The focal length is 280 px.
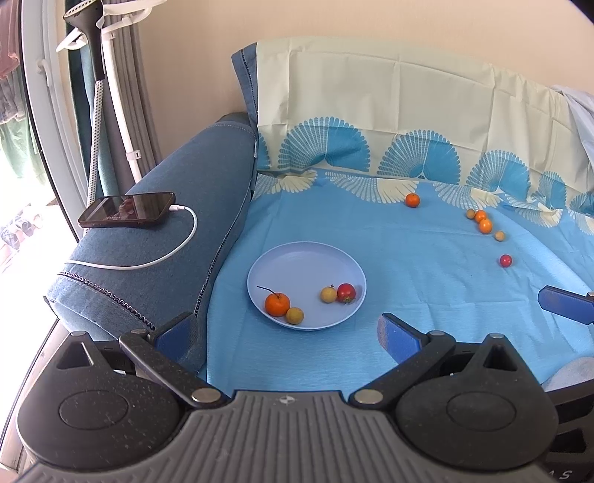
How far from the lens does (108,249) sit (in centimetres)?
30.9

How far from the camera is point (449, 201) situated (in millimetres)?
684

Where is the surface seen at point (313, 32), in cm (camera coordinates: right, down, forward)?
(7.5, -68.6, 67.8)

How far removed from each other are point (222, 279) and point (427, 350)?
414mm

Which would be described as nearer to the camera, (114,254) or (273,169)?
(114,254)

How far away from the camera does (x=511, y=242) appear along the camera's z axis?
0.546m

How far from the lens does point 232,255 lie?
519mm

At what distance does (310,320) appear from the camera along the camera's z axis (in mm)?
417

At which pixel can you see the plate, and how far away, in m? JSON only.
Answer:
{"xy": [297, 260], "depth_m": 0.515}

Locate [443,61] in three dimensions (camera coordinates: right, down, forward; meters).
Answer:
(0.442, -0.539, 0.564)

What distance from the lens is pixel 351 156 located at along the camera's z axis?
0.742 meters

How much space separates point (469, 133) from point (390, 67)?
0.310 m

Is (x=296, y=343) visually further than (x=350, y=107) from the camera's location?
No

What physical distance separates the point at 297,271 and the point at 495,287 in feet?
1.359

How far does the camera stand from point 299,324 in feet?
1.354

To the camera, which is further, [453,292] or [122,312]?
[453,292]

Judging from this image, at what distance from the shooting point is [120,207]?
0.369 m

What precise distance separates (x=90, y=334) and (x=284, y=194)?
568 mm
